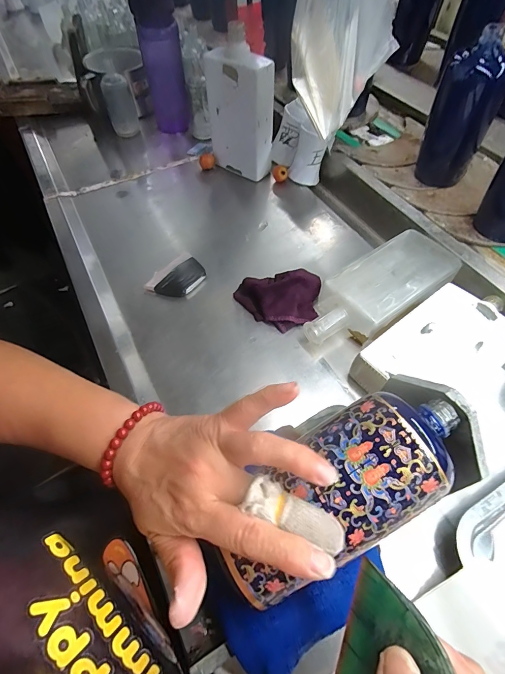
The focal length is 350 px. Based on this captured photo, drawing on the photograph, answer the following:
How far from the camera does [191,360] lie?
0.421 meters

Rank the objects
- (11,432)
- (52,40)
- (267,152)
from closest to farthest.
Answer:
1. (11,432)
2. (267,152)
3. (52,40)

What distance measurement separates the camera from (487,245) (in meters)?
0.499

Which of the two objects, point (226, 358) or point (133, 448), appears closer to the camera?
point (133, 448)

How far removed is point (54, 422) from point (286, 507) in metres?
0.180

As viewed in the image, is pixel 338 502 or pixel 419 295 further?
pixel 419 295

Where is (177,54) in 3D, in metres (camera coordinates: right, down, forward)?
(-0.142, -0.537, 0.659)

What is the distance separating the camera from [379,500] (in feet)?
0.707

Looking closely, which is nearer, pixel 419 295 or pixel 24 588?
pixel 24 588

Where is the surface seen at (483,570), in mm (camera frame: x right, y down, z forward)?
(187, 188, 281)

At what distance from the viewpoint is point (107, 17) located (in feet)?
2.687

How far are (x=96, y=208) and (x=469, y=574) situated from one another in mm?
701

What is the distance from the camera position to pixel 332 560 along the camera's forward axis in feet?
0.622

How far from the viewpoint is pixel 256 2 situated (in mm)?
511

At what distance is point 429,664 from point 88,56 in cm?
101.4

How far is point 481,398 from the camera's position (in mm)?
358

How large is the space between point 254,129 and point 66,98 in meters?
0.514

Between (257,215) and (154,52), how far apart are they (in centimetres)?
38.8

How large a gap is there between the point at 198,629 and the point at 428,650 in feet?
0.591

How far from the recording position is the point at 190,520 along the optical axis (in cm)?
19.8

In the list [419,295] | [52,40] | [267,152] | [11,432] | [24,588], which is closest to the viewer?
[24,588]

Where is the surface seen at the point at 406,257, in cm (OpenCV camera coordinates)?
(20.1, -10.4, 45.3)

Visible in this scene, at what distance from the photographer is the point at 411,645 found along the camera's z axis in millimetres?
173
